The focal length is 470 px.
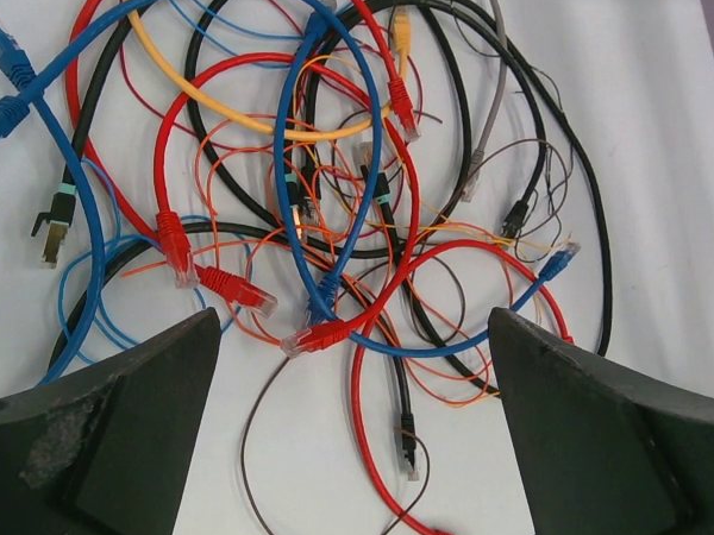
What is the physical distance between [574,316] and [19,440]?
1.393ft

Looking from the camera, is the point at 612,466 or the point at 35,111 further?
the point at 35,111

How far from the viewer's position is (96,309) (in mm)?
240

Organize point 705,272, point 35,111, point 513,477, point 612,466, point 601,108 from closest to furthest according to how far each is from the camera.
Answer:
point 612,466 < point 35,111 < point 513,477 < point 601,108 < point 705,272

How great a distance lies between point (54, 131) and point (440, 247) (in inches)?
9.64

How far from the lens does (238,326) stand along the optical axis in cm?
28.1

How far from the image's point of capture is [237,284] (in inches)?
9.97

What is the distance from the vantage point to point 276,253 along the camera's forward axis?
0.975 feet

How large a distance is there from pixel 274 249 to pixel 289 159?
57 millimetres

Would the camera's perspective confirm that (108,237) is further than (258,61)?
No

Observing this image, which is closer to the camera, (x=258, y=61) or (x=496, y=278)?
(x=258, y=61)

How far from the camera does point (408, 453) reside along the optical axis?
0.310m

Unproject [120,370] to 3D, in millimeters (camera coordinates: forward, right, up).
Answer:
(94, -48, -21)

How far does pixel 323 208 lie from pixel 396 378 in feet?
0.421

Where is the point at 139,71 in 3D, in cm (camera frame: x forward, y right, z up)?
(27.4, -12.9, 11.7)

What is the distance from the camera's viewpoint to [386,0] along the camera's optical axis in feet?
1.149

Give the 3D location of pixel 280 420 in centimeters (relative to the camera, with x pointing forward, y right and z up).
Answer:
(28.6, -4.7, -9.4)

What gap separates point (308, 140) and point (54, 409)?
0.247 metres

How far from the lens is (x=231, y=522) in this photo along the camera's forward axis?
0.873 feet

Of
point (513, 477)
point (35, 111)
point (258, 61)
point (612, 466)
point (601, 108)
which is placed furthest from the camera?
point (601, 108)

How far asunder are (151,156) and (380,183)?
0.147 metres

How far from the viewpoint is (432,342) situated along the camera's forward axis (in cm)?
34.0

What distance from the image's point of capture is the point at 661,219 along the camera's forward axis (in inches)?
19.31
